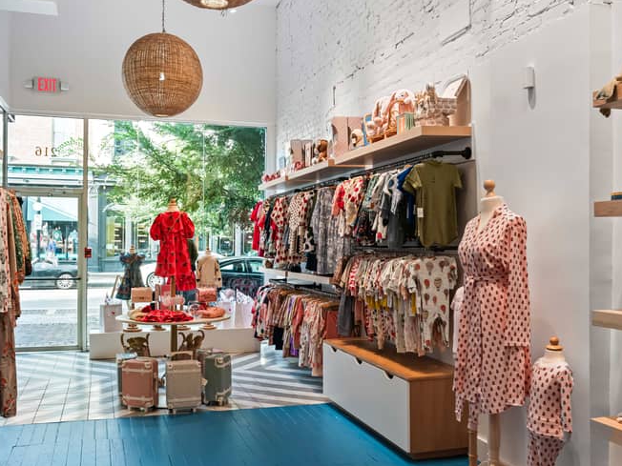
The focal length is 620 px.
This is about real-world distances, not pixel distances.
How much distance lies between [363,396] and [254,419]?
97 cm

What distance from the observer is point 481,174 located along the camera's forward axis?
4.25 m

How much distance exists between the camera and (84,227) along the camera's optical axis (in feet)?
27.0

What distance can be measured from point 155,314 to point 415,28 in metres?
3.28

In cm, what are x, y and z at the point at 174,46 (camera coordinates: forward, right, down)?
(583, -129, -176)

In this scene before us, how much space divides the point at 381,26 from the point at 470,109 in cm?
184

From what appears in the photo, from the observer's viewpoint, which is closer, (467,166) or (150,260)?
(467,166)

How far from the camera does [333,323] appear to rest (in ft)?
19.3

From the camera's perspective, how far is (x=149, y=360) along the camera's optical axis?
5324mm

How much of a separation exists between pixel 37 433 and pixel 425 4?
4534 millimetres

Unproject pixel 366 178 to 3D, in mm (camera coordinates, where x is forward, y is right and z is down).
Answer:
(5086, 444, -438)

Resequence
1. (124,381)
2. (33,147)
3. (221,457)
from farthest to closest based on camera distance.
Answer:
(33,147)
(124,381)
(221,457)

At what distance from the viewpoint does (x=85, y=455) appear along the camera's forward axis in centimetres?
420

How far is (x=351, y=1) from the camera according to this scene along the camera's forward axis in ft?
21.3

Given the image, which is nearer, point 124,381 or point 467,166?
point 467,166

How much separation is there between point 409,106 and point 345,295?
1753 mm

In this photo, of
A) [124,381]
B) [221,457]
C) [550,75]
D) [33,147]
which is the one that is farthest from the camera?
[33,147]

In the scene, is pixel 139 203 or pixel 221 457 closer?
pixel 221 457

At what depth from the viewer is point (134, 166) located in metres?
8.47

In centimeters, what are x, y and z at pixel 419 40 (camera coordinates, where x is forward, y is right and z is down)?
(514, 87, -156)

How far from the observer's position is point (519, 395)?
331cm

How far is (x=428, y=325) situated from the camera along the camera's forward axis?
4.30m

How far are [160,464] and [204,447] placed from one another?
0.44 meters
